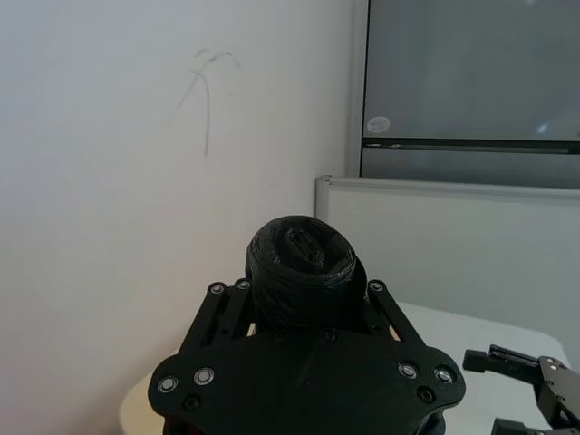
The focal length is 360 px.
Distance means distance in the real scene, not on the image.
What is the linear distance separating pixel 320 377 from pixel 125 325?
14.83 inches

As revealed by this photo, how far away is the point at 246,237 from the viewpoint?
623 millimetres

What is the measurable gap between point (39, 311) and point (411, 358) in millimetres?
341

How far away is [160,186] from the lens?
43.1 centimetres

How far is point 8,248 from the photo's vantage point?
291 millimetres

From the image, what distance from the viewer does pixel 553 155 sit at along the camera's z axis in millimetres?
894

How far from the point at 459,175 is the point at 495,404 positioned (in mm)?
677

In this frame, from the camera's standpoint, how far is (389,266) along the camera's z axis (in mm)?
853

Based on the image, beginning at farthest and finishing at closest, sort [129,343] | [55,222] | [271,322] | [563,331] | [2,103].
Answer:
[563,331], [129,343], [55,222], [2,103], [271,322]

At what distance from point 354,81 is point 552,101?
49.7 cm

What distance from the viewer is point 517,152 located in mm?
921

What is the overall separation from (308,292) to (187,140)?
38.8cm

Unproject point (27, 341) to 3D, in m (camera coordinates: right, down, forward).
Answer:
(-0.233, 0.106, 0.313)

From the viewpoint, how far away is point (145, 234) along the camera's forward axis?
420mm

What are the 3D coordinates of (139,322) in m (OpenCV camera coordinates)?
(-0.182, 0.121, 0.427)

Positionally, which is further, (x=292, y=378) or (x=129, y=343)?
(x=129, y=343)

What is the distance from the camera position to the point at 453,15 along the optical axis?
2.980 ft

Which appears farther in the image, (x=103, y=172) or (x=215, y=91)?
(x=215, y=91)

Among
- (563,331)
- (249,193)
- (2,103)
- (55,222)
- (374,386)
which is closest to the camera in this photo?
(374,386)

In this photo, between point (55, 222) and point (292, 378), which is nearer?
point (292, 378)

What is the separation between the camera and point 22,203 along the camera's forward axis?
0.295m

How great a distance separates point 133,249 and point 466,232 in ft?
2.185

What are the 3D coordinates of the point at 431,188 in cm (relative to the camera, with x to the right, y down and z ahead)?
(30.6, -7.3, 77.4)
